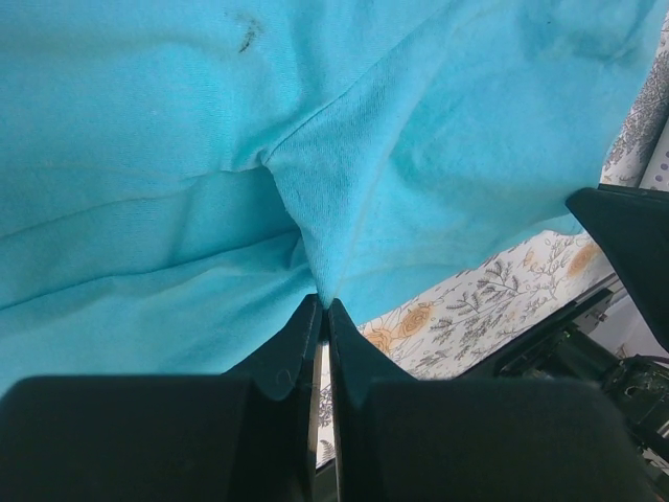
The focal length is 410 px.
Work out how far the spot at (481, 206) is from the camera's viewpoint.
roughly 21.5 cm

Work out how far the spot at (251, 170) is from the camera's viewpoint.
roughly 15.4 cm

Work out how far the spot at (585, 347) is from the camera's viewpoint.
roughly 43.7 cm

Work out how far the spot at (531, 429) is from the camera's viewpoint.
roughly 3.1 cm

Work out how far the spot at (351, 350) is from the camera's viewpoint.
roughly 9.1 cm

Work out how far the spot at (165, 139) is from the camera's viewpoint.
roughly 12.7 cm

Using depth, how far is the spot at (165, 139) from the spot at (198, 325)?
roughly 8.4 cm

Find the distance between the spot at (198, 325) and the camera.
roughly 17.7 cm

